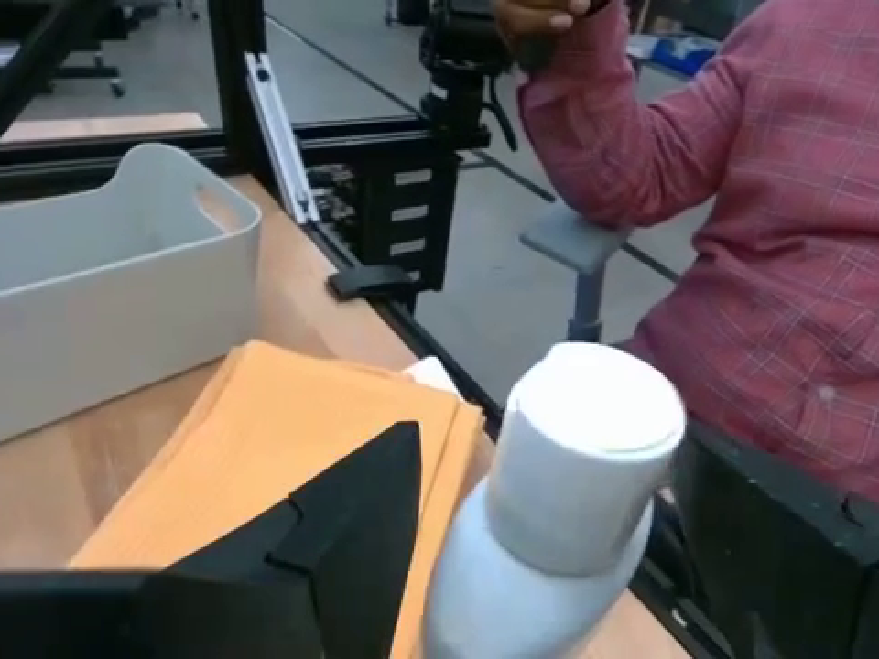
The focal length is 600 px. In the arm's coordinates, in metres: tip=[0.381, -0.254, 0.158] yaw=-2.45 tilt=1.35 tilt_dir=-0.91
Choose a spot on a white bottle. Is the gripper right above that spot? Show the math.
White bottle: at (559, 498)
Where the gripper would land: below the picture
Offset right in the picture: about -0.001 m
Offset up in the picture: about -0.025 m (measured in the arm's xy plane; from this camera angle, the point appears above the landing spot)
Picture right, in the arm's axes = (cos(yaw), sin(yaw)) = (cos(-2.45), sin(-2.45)) = (-0.770, -0.638)
Picture up, in the arm's axes = (-sin(yaw), cos(yaw)) = (0.638, -0.770)
Move = offset right * picture right + offset up * picture up = -0.001 * (-0.770, -0.638) + (-0.025) * (0.638, -0.770) = (-0.015, 0.020) m
Target = tip + move = (0.381, -0.254) + (-0.015, 0.020) = (0.366, -0.234) m
Length of the move = sqrt((-0.015)^2 + 0.020^2) = 0.025 m
Lined up (within 0.02 m)? 0.025 >= 0.02, so no
